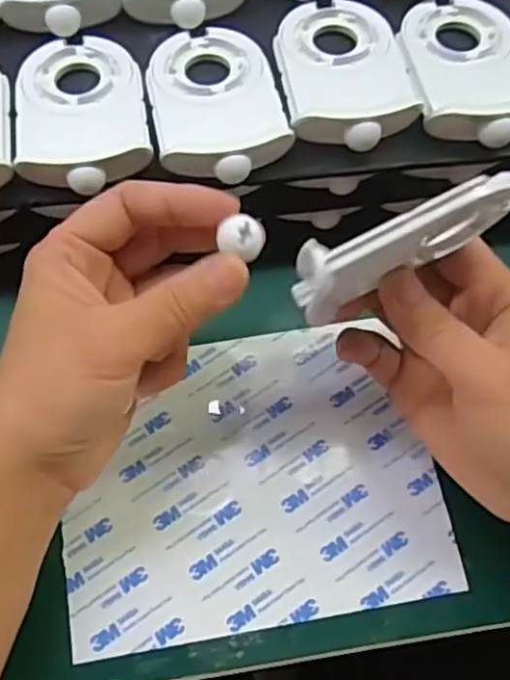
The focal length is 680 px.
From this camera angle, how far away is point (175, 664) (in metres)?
0.280

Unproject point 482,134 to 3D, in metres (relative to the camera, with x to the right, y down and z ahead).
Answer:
(0.101, -0.091, 0.313)

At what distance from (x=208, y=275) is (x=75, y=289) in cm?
4.9

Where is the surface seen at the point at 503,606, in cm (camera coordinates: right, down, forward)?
(10.9, 11.8, 29.5)

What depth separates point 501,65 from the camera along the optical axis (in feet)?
1.070

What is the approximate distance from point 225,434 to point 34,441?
11.2 cm

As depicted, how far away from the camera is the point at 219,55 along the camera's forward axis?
0.331 meters

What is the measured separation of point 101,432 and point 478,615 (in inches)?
7.29

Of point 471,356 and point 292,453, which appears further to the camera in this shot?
point 292,453

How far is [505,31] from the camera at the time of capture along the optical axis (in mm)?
340

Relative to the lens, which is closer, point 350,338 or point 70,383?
point 70,383

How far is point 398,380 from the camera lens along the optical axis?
0.992 ft

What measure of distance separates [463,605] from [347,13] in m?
0.283

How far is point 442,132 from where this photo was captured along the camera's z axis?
317 mm

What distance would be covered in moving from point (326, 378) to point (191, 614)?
128 millimetres

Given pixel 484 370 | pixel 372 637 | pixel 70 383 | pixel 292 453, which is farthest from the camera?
pixel 292 453

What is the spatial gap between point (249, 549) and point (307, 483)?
0.132ft

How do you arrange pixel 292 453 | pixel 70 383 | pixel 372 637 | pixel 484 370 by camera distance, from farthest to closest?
1. pixel 292 453
2. pixel 372 637
3. pixel 484 370
4. pixel 70 383

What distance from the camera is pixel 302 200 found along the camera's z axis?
1.179 feet

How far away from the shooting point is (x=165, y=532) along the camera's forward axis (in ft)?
0.989

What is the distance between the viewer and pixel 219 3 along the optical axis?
0.340m

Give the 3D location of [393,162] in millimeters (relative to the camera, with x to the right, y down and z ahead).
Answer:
(64, -82, 324)

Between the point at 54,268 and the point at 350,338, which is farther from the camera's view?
the point at 350,338
